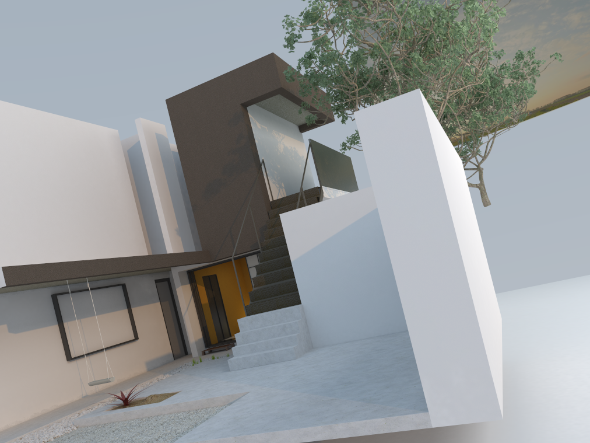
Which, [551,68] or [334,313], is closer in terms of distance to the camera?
[334,313]

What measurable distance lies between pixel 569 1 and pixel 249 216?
47.3ft

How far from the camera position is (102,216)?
1150 centimetres

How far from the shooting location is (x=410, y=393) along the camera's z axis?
4202 mm

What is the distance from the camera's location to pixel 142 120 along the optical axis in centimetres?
1253

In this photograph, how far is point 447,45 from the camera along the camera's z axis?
8978 mm

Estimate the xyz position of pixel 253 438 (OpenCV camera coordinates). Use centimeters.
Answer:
(-35, 179, 413)

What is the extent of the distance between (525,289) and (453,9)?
29.1 feet

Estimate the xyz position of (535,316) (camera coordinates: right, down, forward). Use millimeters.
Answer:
(4870, 1920, 10274)

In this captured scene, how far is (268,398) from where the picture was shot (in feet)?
17.4

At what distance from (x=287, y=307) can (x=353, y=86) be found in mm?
4028

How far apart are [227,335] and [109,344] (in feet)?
11.5

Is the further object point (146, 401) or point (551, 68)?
point (551, 68)

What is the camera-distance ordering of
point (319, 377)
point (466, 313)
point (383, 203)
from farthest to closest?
point (319, 377), point (383, 203), point (466, 313)

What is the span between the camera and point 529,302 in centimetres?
1234

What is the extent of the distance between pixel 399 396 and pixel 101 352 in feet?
25.8

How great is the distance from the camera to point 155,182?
484 inches

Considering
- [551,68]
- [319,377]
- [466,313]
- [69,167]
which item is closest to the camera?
[466,313]

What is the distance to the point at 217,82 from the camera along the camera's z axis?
11.3 meters

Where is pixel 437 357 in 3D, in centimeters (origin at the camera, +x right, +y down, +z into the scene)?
(102, 97, 359)

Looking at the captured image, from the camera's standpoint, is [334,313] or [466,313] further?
[334,313]

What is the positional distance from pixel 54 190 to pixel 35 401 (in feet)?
13.6

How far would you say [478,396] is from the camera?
3.49m
